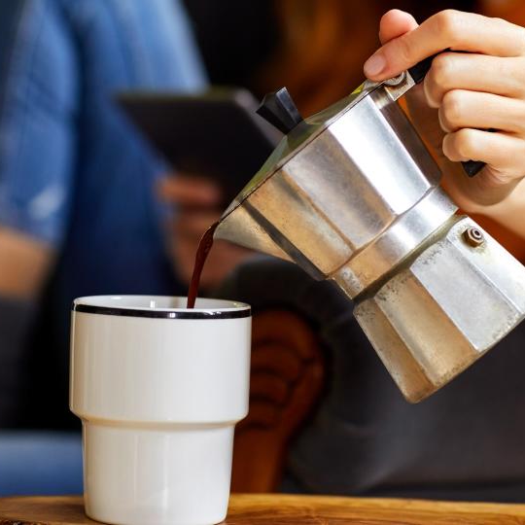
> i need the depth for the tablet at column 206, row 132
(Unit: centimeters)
~129.8 cm
